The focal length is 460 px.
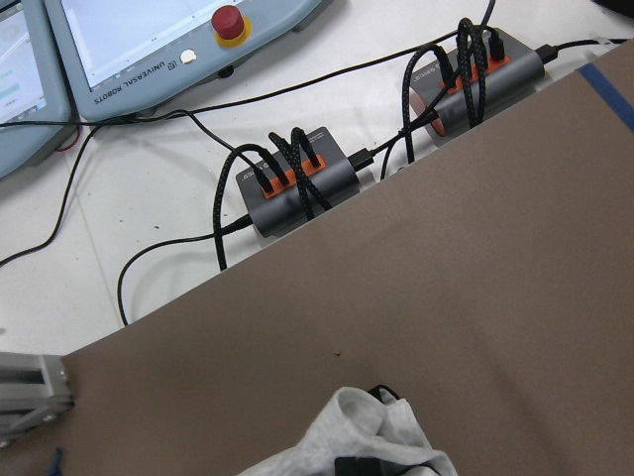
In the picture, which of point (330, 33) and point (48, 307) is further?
point (330, 33)

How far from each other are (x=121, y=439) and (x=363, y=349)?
0.506 ft

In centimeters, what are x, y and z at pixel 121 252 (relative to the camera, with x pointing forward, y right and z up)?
(43.4, -18.7, -1.5)

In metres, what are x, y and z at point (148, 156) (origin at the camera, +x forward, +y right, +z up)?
(0.462, -0.172, 0.081)

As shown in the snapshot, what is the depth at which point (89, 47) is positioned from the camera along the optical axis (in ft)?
1.591

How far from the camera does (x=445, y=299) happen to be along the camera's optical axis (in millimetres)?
261

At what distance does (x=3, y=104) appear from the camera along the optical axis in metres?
0.484

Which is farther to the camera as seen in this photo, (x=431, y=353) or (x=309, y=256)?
(x=309, y=256)

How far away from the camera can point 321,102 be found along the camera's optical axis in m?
0.441

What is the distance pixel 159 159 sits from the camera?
0.458m

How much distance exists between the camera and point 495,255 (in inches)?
10.34

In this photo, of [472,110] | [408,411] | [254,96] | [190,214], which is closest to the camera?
[408,411]

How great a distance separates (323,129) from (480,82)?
139mm

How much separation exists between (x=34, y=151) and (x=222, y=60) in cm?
21.2

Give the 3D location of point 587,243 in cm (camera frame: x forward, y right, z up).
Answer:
(25.4, 15.0, -0.4)

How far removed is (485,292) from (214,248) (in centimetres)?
24.5

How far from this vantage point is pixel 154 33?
47.3cm

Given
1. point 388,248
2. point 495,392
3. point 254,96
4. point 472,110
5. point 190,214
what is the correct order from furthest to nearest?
point 254,96 > point 190,214 > point 472,110 > point 388,248 > point 495,392

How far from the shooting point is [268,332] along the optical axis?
275mm

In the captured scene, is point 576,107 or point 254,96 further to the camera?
point 254,96

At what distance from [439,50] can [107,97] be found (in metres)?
0.320

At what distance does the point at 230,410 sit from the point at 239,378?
1.8 cm

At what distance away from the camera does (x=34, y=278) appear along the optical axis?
0.445 meters
